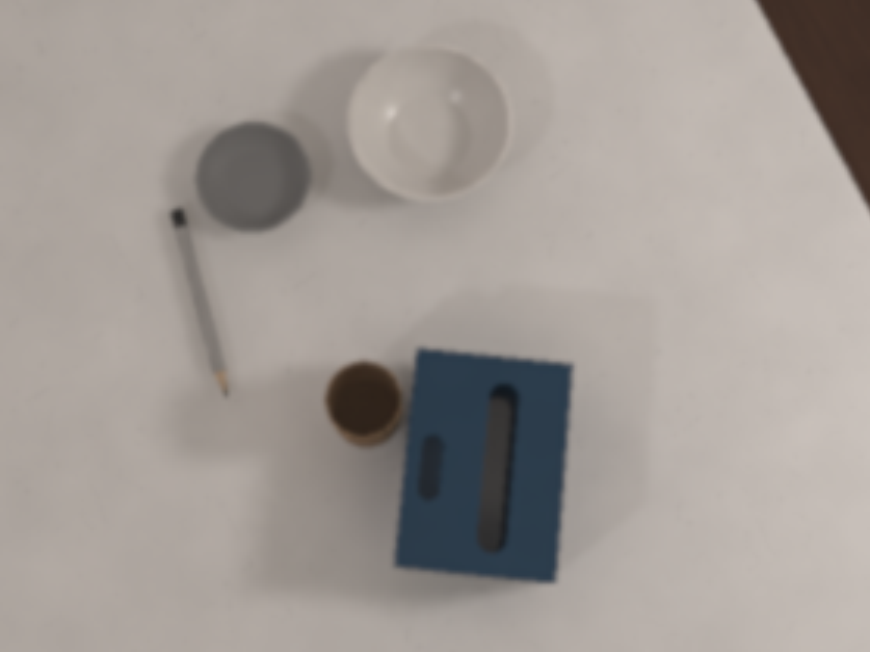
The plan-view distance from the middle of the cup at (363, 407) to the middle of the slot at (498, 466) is 0.089 meters.
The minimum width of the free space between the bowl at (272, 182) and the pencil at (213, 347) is 0.016 meters.
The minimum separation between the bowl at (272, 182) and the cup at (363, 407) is 0.112 meters.
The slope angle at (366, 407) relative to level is 0°.
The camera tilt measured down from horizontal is 79°.
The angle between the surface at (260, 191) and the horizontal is 0°.
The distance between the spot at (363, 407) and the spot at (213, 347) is 0.104 meters.
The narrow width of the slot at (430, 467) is 0.013 meters.
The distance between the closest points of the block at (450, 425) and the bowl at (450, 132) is 0.101 meters.
